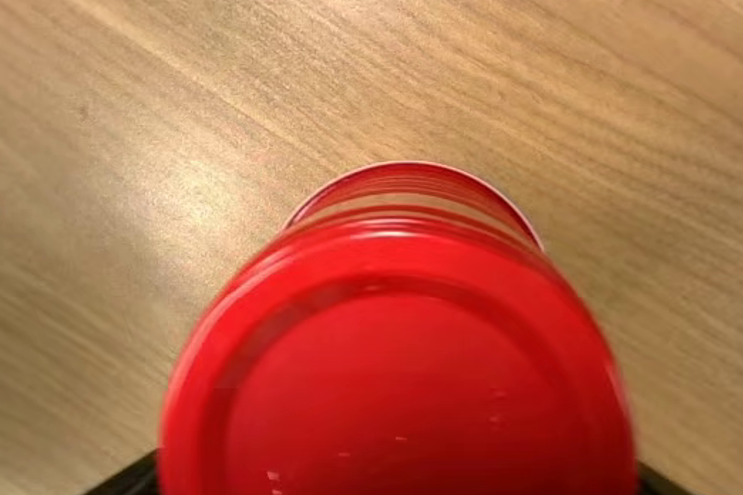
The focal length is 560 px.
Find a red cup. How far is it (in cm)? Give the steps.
Pixel: (397, 437)
Edge pixels: (170, 389), (621, 389)
Size in the image = 621 - 170 = 451 px
Physical size ≈ 5.8 cm
Distance from the camera = focal length * physical size / size in the image = 560 * 5.8 / 451 = 7.2 cm
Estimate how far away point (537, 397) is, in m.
0.069
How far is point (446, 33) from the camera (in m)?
0.172
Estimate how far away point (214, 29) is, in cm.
17.5
